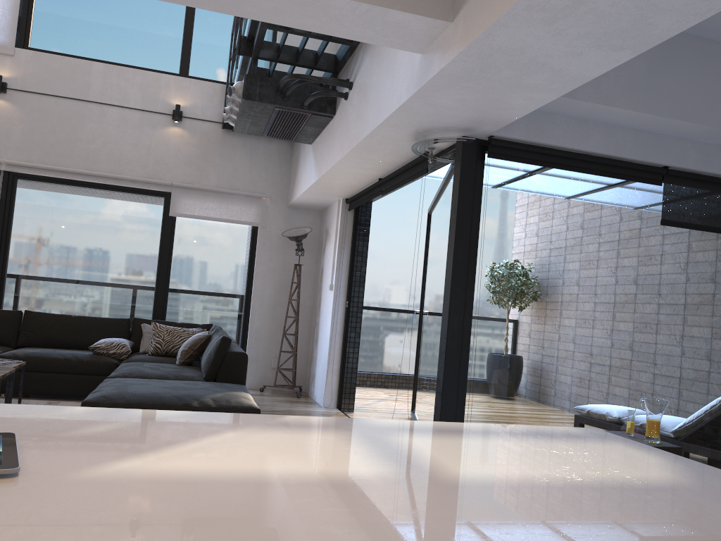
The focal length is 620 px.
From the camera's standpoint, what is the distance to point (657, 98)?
3.59 metres

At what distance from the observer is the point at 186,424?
4.31 feet

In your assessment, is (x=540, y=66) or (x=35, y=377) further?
(x=35, y=377)

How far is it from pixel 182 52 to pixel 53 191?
6.64ft

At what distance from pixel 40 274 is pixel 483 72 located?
537 cm

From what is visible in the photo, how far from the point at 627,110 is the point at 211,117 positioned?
460 cm

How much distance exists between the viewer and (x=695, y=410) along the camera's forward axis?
412 cm

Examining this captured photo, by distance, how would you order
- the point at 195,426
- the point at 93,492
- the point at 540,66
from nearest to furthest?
the point at 93,492 < the point at 195,426 < the point at 540,66

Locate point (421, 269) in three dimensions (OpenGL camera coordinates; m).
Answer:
(4.32, 0.76, -44.28)

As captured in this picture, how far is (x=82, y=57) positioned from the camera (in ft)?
21.4

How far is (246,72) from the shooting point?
17.0 feet

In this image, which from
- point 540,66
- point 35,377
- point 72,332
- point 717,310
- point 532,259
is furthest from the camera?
point 72,332

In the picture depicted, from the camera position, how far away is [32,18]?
641 centimetres

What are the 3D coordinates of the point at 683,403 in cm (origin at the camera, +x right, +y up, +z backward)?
(212, -81, -410)

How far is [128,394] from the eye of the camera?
11.8ft

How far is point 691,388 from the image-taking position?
412cm

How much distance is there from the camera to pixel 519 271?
3.80m

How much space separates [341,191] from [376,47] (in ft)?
6.71

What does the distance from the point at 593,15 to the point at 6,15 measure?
20.6ft

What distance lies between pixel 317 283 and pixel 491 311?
11.3ft

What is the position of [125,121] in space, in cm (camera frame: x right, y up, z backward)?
(-247, 167, -657)

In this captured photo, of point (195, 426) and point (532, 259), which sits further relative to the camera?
point (532, 259)

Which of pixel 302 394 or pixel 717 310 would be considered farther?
pixel 302 394
